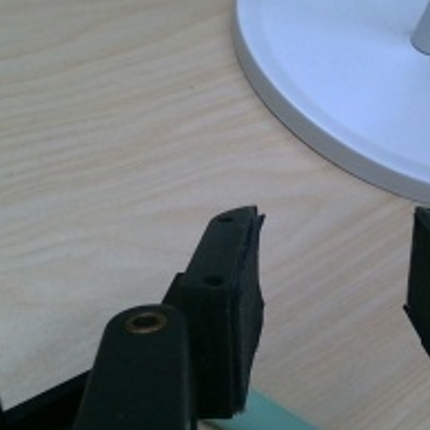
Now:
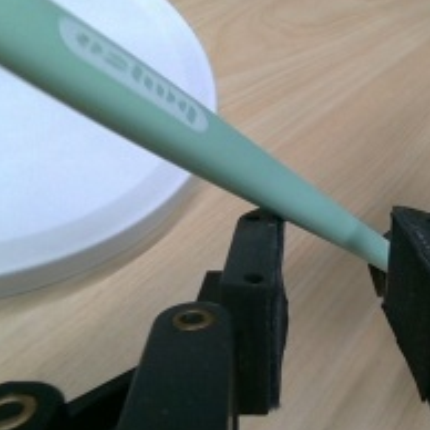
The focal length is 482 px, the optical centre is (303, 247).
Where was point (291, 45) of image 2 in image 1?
out of view
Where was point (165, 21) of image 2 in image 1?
out of view
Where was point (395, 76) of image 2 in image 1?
out of view
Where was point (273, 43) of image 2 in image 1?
out of view
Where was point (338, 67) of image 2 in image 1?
out of view
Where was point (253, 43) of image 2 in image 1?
out of view
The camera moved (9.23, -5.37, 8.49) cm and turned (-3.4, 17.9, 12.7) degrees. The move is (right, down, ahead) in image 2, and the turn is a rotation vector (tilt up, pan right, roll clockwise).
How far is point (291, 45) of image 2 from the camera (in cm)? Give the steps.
Match in image 1: out of view, so can't triangulate
Depth ≈ 28.4 cm
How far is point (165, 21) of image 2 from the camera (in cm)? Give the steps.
Match in image 1: out of view, so can't triangulate
Depth ≈ 22.9 cm
